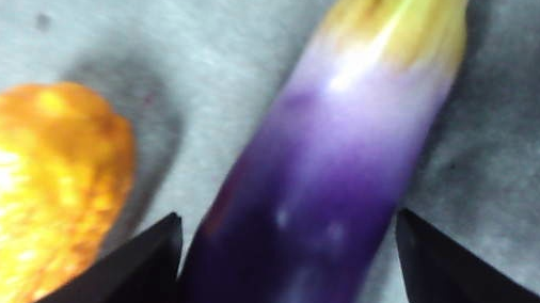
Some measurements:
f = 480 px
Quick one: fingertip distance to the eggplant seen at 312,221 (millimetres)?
30

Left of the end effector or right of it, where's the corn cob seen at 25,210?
left

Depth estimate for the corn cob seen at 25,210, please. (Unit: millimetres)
120

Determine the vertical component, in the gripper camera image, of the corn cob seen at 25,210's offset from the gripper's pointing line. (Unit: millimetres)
up by 6

